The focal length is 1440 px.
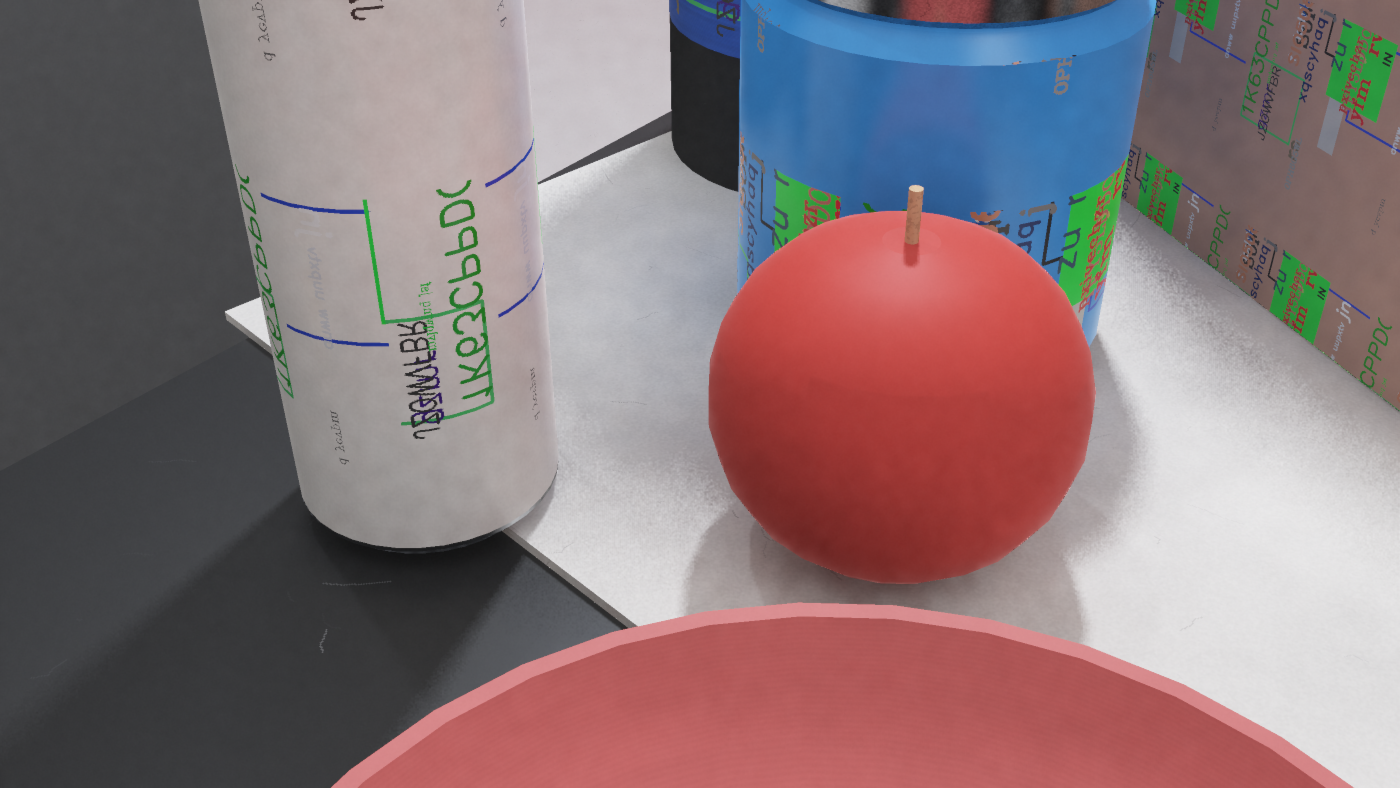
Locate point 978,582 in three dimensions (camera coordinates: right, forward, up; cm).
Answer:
(5.4, 27.8, -3.6)

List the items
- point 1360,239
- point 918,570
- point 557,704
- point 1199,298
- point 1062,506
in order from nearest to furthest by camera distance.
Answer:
1. point 557,704
2. point 918,570
3. point 1062,506
4. point 1360,239
5. point 1199,298

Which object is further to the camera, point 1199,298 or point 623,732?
point 1199,298

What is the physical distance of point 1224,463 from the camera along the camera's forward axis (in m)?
0.308

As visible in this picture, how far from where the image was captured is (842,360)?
24.0 centimetres

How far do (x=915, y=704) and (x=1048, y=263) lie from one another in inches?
4.72

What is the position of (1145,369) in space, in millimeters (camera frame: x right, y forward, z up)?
(104, 337, 6)

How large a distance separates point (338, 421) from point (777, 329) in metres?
0.083

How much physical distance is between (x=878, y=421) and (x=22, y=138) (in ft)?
1.862

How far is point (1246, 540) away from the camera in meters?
0.287

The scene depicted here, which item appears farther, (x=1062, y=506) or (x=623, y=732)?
(x=1062, y=506)

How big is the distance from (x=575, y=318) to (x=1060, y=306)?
13.9 cm

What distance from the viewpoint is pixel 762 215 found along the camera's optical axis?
0.317 metres

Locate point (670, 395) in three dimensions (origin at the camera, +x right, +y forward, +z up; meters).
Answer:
(-0.007, 0.329, 0.000)

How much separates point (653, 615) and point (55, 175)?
1.762 feet

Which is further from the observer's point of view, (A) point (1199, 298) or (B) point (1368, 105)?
(A) point (1199, 298)

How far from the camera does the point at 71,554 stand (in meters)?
0.289

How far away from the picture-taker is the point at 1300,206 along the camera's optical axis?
0.339 metres

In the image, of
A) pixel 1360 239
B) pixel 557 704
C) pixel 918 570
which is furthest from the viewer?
pixel 1360 239

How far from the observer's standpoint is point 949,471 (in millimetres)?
238

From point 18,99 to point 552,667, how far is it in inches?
22.30

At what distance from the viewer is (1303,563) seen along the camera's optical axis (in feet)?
0.924

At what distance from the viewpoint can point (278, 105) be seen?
229mm
